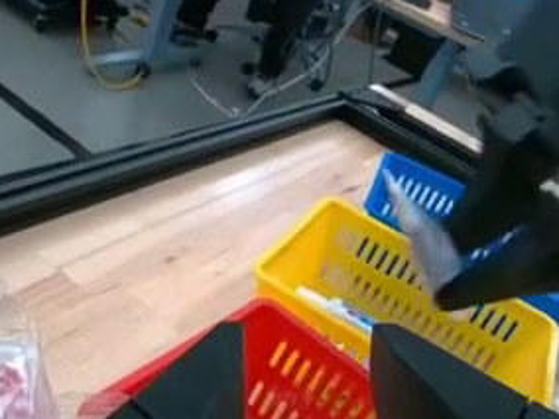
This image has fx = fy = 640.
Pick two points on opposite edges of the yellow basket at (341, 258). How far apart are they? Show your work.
Physical span ≈ 15.3 cm
Opposite edges: (281, 241), (552, 394)
Span in pixels = √((552 − 281)² + (394 − 241)²) = 311 px
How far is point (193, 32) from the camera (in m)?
3.049
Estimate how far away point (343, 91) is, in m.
0.689
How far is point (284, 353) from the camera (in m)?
0.286
